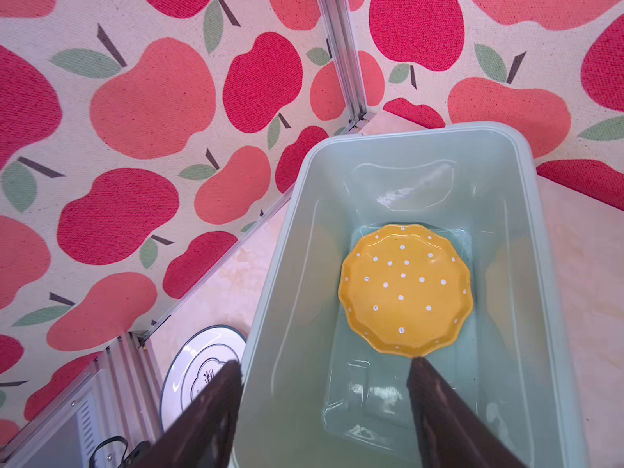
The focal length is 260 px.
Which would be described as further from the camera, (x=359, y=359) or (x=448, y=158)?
(x=359, y=359)

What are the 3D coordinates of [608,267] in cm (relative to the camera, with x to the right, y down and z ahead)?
(40.1, 4.3, 33.6)

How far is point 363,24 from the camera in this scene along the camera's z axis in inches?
19.50

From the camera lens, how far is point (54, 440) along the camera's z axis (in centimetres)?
53.0

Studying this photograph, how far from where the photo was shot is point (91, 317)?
53.1 centimetres

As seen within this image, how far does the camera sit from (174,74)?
408 millimetres

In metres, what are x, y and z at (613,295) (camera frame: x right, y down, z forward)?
(0.390, 0.075, 0.322)

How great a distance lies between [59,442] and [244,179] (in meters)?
0.574

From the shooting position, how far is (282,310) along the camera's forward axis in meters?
0.292

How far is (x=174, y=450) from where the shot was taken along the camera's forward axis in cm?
6.1

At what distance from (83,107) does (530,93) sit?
631 millimetres

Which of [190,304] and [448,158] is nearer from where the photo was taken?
[448,158]

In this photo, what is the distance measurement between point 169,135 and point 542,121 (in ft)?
1.948

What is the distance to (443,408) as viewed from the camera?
0.070 metres

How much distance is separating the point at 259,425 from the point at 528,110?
528 millimetres

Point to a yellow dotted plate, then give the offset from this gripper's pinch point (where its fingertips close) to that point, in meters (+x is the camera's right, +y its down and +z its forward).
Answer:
[405,289], offset (0.142, 0.033, 0.304)

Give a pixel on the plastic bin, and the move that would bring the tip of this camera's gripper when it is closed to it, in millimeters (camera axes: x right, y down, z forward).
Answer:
(270, 284), offset (-47, 2, 185)

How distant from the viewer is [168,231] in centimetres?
53.5

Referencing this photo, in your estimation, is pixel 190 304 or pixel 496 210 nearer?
pixel 496 210
